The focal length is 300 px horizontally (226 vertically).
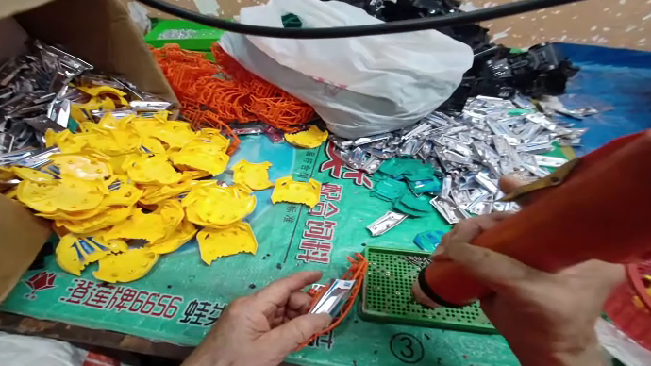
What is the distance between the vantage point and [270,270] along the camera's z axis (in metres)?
0.334

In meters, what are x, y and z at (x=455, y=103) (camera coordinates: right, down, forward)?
(0.238, -0.194, 0.584)

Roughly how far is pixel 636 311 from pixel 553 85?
1.866ft

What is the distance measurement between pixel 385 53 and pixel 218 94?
258 mm

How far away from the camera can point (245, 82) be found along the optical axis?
1.692 feet

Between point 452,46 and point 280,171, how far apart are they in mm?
321

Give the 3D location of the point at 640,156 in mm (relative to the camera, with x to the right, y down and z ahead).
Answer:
(111, -12, 117)

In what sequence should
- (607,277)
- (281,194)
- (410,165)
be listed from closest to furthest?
1. (607,277)
2. (281,194)
3. (410,165)

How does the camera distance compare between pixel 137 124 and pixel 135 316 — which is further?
pixel 137 124

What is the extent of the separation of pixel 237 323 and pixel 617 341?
1.088 feet

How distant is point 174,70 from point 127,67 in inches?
2.67

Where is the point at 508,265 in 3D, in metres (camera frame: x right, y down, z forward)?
(0.092, 0.056, 0.161)

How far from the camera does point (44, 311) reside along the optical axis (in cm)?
27.6

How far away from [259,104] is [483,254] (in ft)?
1.337

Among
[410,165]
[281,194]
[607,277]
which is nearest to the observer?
[607,277]

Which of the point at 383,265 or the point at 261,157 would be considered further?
the point at 261,157

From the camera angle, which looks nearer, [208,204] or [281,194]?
[208,204]

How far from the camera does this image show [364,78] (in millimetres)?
396

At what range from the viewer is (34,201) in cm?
27.7

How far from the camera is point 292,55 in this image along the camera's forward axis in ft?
1.320

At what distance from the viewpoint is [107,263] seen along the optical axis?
31.6 centimetres

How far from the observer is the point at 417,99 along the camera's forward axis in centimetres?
42.8

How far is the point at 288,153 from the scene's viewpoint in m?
0.487
